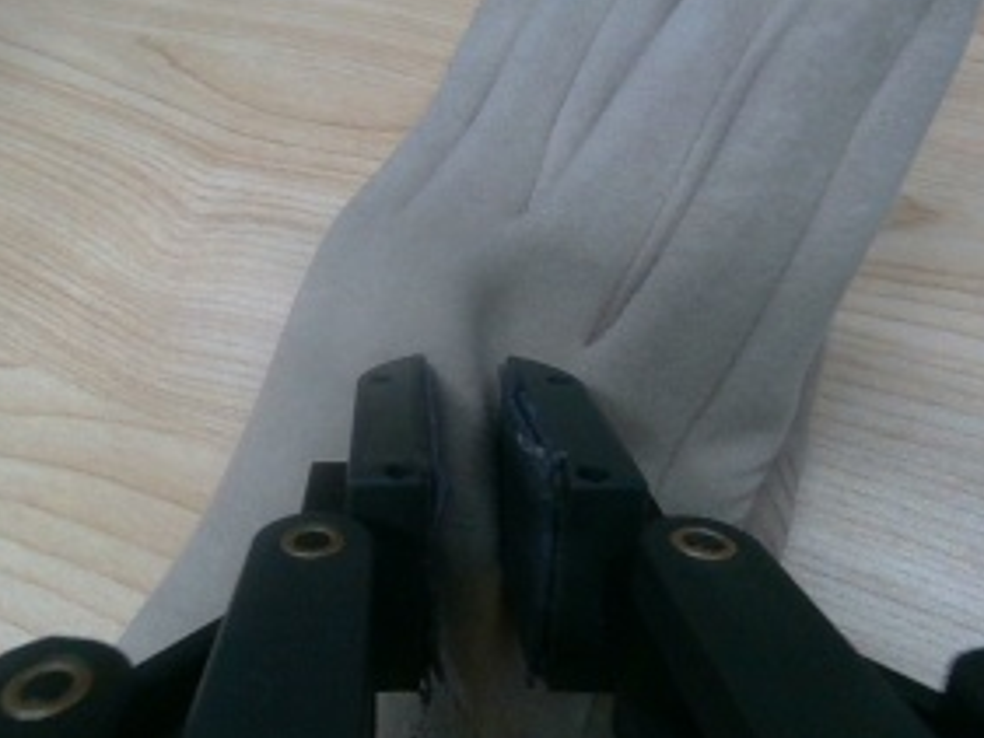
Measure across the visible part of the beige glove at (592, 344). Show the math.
Actual span ≈ 9.2 cm
Edge pixels: (340, 217), (797, 447)
Span in pixels = sqrt((797 - 340)^2 + (447 - 217)^2) = 512 px
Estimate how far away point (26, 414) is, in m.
0.156
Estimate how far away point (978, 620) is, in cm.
11.1
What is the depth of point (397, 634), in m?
0.078
